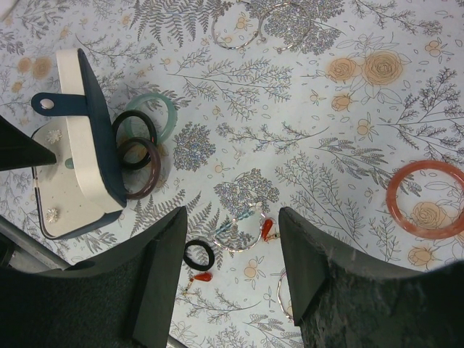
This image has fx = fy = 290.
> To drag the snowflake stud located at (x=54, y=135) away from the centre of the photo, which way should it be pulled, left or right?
Left.
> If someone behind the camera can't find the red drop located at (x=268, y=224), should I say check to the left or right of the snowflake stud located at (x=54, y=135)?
Right.
